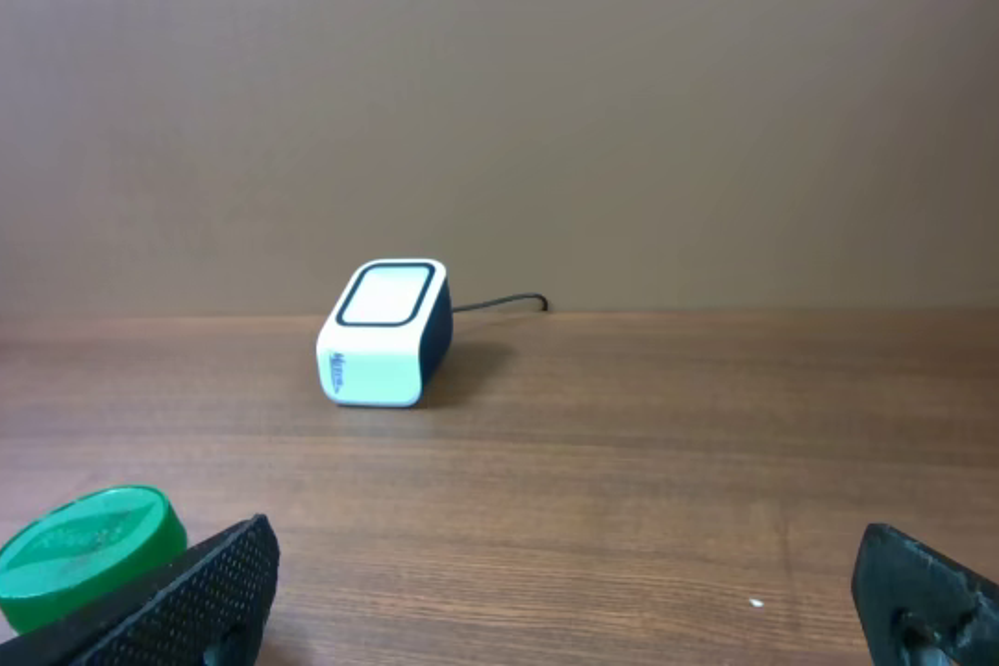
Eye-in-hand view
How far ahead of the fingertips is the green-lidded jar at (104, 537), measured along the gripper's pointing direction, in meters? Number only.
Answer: 0.120
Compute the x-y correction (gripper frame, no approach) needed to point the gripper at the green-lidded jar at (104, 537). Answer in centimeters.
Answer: left by 19.7; down by 11.3
